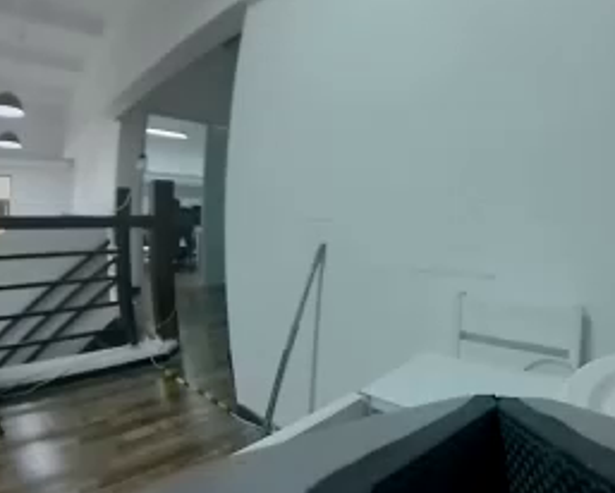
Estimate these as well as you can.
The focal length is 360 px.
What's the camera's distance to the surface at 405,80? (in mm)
1045 millimetres
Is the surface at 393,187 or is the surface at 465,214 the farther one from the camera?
The surface at 393,187
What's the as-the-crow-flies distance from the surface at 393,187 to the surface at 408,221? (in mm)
118 millimetres
